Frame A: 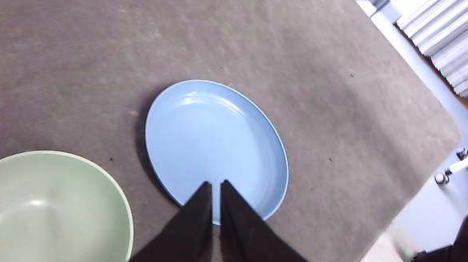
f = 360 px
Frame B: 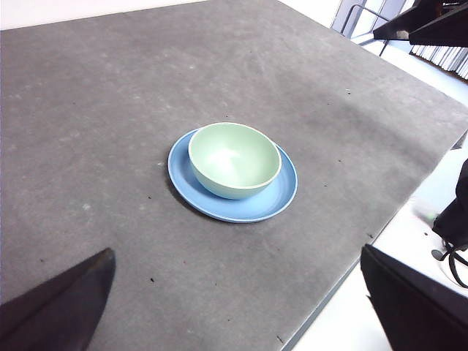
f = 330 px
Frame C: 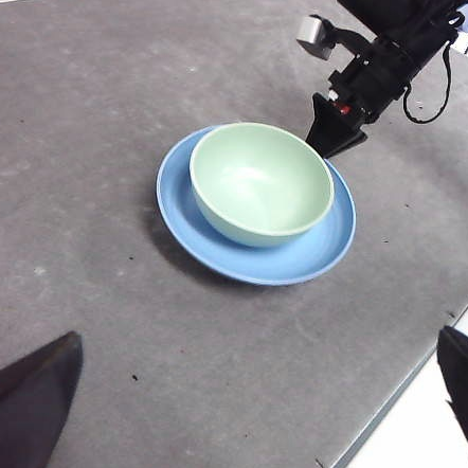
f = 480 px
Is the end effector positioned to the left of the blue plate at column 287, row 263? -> Yep
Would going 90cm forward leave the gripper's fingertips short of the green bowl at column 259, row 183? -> Nope
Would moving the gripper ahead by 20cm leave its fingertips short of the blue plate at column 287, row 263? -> Yep
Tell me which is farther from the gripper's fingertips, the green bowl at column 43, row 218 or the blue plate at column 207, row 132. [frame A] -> blue plate
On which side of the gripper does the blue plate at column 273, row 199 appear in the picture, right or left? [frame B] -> right
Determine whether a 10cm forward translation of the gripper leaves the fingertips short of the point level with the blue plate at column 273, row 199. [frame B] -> Yep
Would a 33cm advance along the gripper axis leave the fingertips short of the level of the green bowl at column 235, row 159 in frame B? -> Yep
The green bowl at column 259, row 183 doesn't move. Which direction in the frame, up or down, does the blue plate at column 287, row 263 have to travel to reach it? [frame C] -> up
